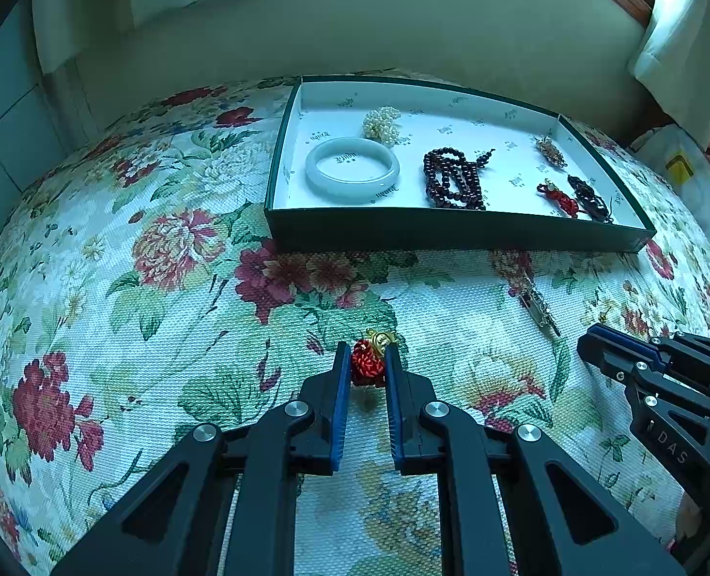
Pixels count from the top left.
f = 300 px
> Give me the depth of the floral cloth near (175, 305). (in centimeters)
roughly 14.7 centimeters
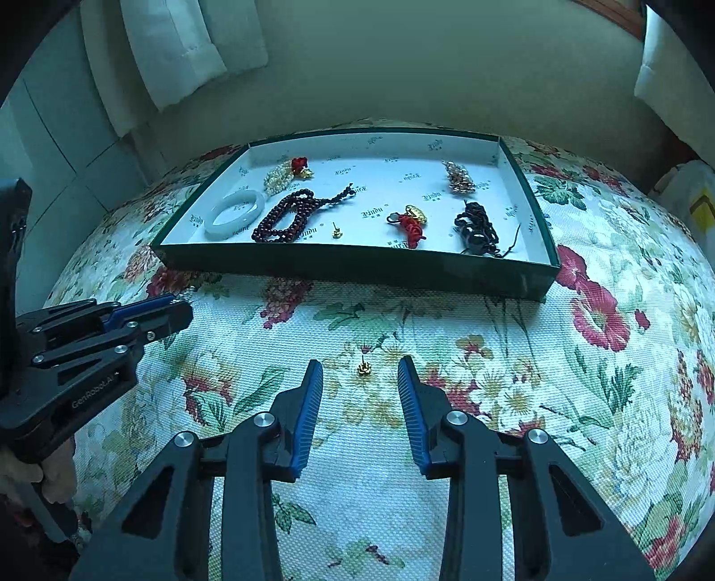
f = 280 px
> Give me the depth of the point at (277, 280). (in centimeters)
roughly 19.8 centimeters
